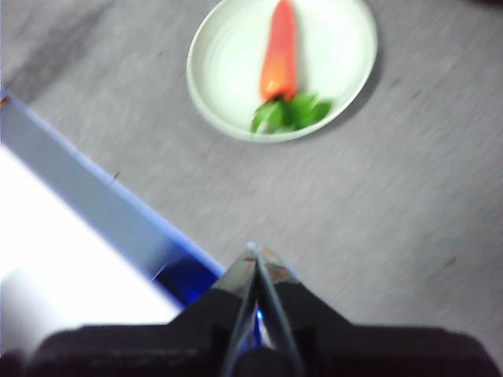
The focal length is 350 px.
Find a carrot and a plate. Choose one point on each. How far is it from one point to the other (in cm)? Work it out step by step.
Carrot: at (278, 80), depth: about 35.4 cm
Plate: at (335, 29), depth: about 39.9 cm
Difference across the image: about 9.7 cm
Depth difference = 39.9 - 35.4 = 4.5 cm
Distance = sqrt(difference across the image^2 + depth difference^2) = sqrt(9.7^2 + 4.5^2) = 10.7 cm
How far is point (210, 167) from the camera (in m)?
0.384
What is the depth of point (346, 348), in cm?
5.4
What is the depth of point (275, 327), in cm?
9.1
